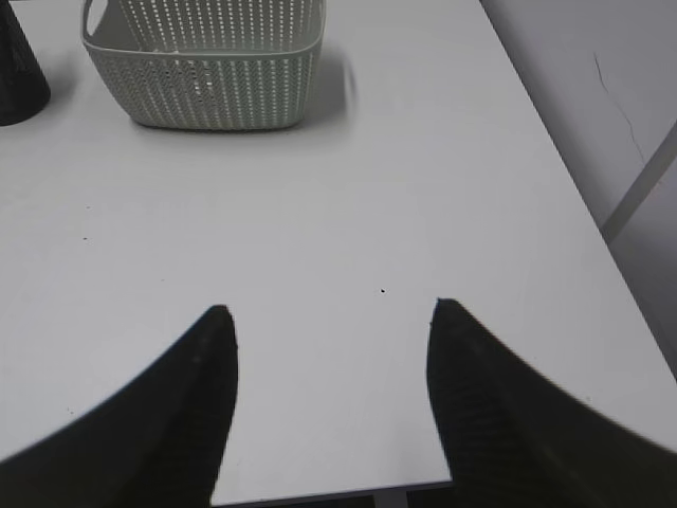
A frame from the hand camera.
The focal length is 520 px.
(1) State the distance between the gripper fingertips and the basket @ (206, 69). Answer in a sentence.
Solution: The basket @ (206, 69) lies roughly 14.3 in from the fingertips.
